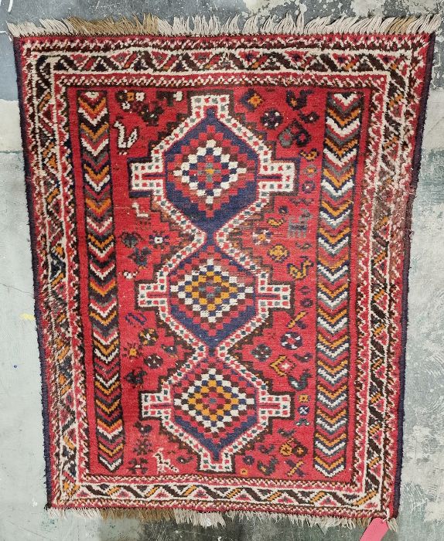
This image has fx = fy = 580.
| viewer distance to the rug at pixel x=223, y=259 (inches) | 71.6 |
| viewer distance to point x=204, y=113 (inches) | 69.2 |
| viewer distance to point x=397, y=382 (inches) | 72.1 |
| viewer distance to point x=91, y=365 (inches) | 74.2 |
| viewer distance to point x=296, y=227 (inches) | 70.5 |
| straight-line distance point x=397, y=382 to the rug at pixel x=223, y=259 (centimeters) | 66.9 |
